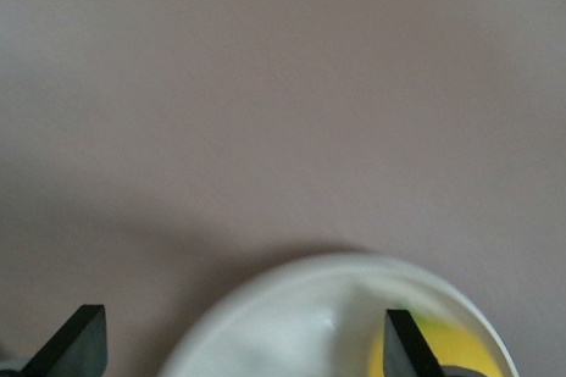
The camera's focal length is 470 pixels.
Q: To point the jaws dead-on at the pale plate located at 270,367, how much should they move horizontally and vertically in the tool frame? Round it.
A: It's 1 centimeter to the right and 5 centimeters down in the gripper's frame.
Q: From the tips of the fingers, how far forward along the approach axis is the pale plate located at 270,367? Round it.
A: Something like 6 centimeters.
